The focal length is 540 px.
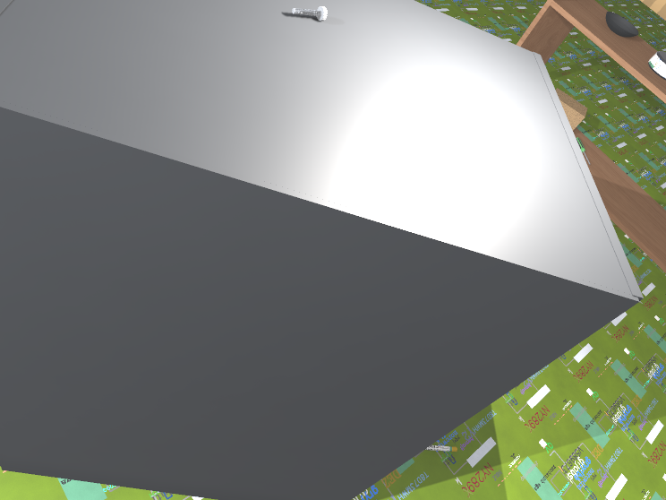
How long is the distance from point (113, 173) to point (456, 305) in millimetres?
209

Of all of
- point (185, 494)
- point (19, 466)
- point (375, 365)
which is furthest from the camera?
point (185, 494)

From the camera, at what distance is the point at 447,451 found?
81.4cm

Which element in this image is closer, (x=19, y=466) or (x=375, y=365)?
(x=375, y=365)

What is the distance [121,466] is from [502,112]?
1.685 ft

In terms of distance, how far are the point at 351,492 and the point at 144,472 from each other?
9.11 inches

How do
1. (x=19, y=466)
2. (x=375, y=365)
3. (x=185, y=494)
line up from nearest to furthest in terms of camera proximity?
1. (x=375, y=365)
2. (x=19, y=466)
3. (x=185, y=494)

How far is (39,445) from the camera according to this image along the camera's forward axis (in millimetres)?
535

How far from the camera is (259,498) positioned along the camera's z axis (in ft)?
2.13

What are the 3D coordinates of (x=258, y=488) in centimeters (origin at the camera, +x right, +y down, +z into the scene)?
(-8.6, 27.4, 62.0)

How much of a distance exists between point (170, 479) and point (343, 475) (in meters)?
0.20

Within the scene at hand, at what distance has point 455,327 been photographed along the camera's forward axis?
35.4cm

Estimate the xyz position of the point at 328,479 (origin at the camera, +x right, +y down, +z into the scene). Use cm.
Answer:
(-0.4, 25.1, 59.1)

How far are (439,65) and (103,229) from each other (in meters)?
0.28

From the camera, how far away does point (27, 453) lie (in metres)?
0.55

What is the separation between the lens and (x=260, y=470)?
0.57 metres

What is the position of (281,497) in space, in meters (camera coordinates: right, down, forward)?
(-0.061, 0.295, 0.644)

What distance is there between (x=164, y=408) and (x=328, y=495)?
270 mm

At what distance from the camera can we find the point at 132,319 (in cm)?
35.7

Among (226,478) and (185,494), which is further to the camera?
(185,494)

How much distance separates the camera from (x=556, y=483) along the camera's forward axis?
2.812 ft

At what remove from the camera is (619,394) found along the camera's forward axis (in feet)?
3.41
